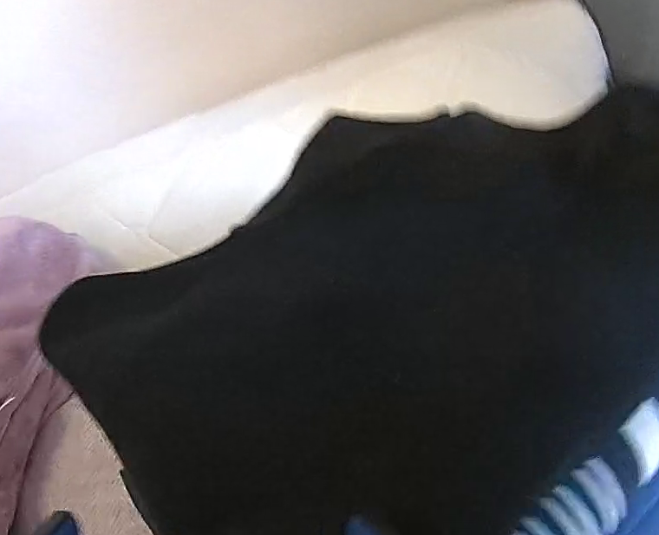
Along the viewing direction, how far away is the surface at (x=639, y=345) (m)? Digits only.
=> 0.182
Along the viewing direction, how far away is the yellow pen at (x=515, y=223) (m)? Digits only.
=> Not in view
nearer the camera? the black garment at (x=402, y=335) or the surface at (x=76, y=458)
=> black garment at (x=402, y=335)
